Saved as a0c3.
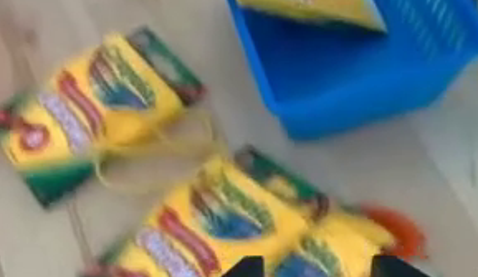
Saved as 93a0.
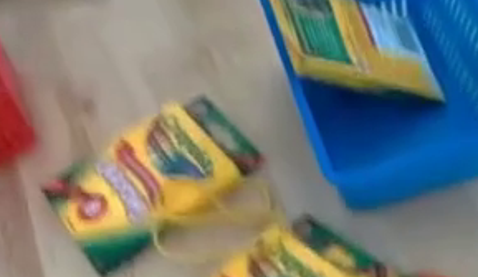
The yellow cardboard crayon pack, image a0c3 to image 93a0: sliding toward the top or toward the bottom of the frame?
Toward the bottom
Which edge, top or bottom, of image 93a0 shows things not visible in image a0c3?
Top
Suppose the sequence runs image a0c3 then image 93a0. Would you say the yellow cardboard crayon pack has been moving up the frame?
No
